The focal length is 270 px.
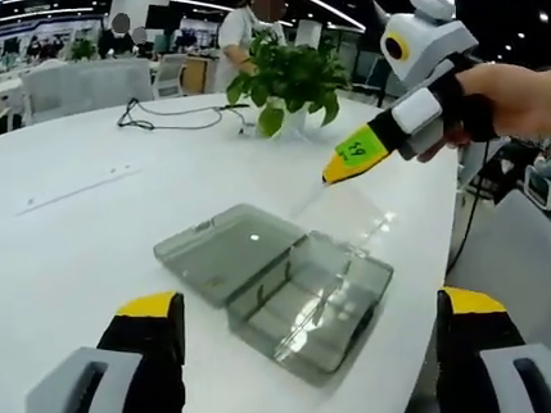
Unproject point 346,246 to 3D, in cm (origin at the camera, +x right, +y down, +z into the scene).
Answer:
(8.6, 5.1, 32.2)

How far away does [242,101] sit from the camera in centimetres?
116.1

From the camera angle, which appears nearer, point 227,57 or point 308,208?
point 308,208

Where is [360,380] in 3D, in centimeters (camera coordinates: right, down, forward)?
(7.4, 17.0, 21.2)

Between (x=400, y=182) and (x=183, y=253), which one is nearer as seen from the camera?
(x=183, y=253)

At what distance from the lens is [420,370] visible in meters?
0.22

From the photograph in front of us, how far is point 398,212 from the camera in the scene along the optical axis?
49.4cm

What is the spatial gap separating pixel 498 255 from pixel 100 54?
4.13m

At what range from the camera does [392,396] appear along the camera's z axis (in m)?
0.19

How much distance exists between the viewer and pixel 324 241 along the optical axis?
332mm

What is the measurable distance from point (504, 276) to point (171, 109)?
107.6 centimetres

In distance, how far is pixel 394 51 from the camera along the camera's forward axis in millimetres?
193

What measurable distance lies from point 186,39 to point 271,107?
16.309 ft

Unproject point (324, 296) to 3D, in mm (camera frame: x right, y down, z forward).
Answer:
(55, 108, 304)

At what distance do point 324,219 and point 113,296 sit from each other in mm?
339

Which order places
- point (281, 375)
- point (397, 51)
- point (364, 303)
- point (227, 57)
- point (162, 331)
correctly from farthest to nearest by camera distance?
point (227, 57)
point (364, 303)
point (281, 375)
point (397, 51)
point (162, 331)

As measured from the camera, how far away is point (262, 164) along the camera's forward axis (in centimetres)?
60.5

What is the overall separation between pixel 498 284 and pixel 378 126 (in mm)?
268

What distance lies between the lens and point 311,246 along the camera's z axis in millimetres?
342

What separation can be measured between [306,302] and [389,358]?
11.5cm

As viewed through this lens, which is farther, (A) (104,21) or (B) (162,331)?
(A) (104,21)

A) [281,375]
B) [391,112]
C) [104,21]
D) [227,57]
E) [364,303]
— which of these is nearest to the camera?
[391,112]

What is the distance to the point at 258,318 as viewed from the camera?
0.885 feet
